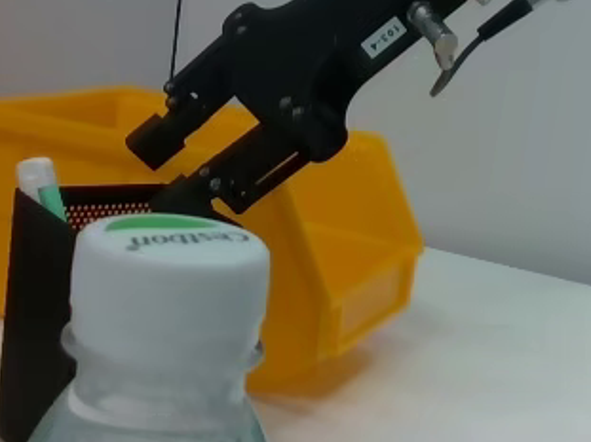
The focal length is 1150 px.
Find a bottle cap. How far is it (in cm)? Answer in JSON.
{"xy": [170, 289], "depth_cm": 17.5}
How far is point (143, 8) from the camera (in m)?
0.892
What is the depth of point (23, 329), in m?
0.472
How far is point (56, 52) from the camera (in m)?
0.790
